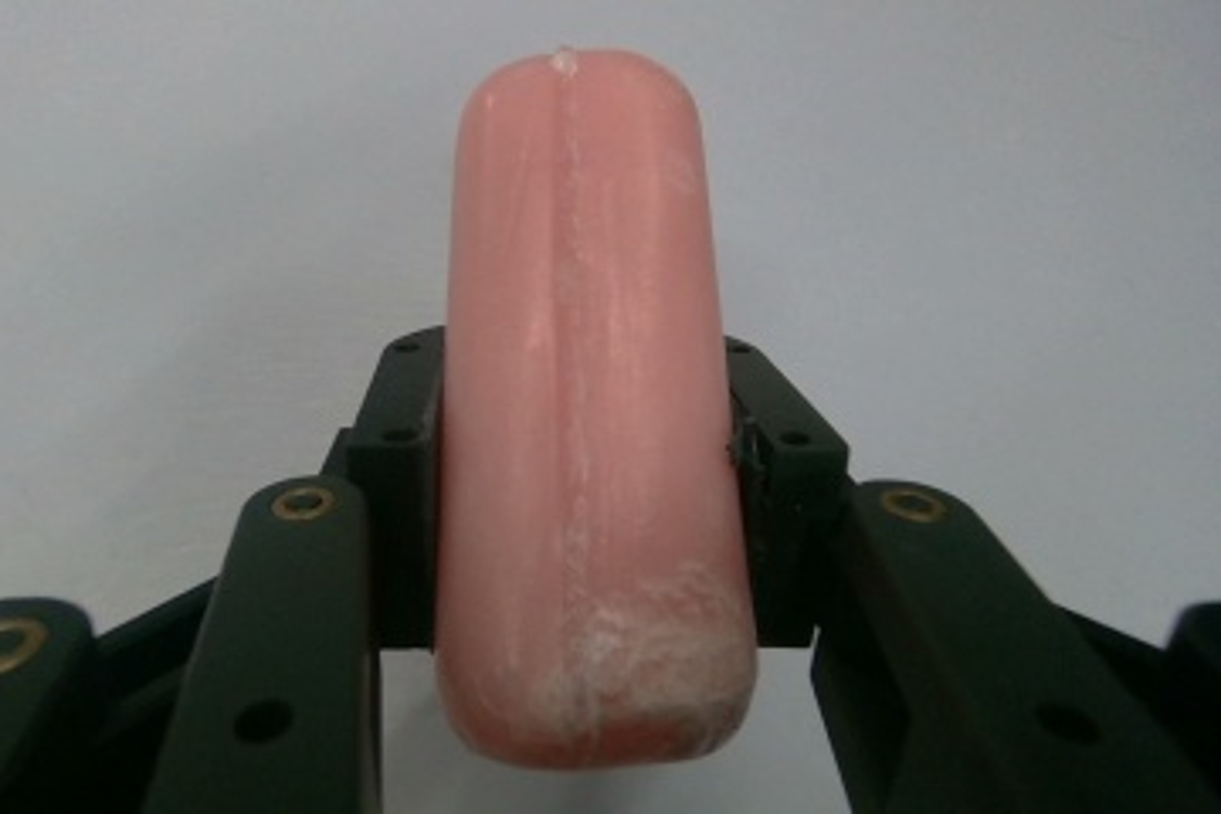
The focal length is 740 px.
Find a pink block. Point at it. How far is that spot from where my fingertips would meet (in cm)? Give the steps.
Where the fingertips would meet: at (582, 456), depth ≈ 11.4 cm
Pink block: at (595, 612), depth ≈ 7.2 cm
Ahead = object depth − fingertip depth = 7.2 − 11.4 = -4.2 cm
Right of the fingertips ≈ -0.2 cm
Down from the fingertips ≈ 1.3 cm
Straight-line distance = √(ahead² + right² + down²) = √((-4.2)² + (-0.2)² + 1.3²) = 4.4 cm
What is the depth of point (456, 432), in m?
0.085
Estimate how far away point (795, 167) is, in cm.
17.4
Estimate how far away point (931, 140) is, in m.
0.180
